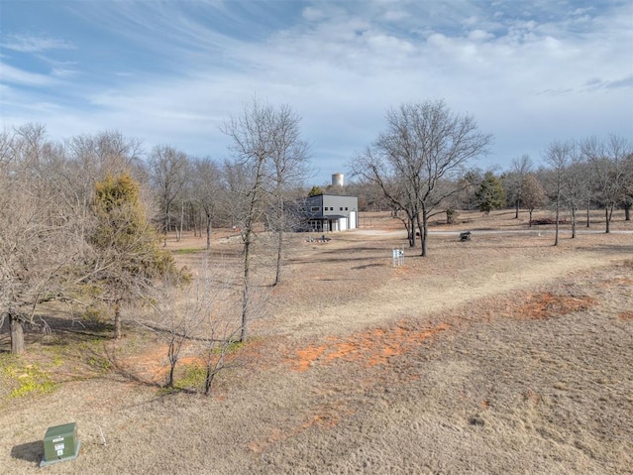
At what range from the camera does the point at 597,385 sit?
27.9 ft

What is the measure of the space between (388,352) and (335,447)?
15.9ft

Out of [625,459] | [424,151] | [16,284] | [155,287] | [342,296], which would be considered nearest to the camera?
[625,459]

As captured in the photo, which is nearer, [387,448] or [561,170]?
[387,448]

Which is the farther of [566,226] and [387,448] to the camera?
[566,226]

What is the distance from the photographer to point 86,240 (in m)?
12.0

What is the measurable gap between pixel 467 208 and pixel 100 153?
5502 centimetres

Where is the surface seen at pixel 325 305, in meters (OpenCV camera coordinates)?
(0.40, 3.03, 16.83)

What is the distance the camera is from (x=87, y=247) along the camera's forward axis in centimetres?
1068

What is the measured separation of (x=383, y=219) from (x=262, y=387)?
6448 cm

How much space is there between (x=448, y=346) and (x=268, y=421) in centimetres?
614

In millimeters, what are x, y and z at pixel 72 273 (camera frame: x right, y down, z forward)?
(-6887, 1010, 10761)

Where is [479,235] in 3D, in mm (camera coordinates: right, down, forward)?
(15620, -183, 36288)

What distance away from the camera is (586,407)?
25.3 feet

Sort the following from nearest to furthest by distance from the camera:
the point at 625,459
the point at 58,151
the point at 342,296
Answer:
the point at 625,459 < the point at 342,296 < the point at 58,151

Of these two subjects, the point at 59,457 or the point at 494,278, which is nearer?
the point at 59,457

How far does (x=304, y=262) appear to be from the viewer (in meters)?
28.7

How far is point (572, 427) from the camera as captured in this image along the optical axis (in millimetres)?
7136

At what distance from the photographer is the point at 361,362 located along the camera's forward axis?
1076cm

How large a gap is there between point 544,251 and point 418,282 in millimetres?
11262

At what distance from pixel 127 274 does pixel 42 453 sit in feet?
19.5

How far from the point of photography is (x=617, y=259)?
70.0ft

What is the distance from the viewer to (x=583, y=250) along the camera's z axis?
24.9 metres
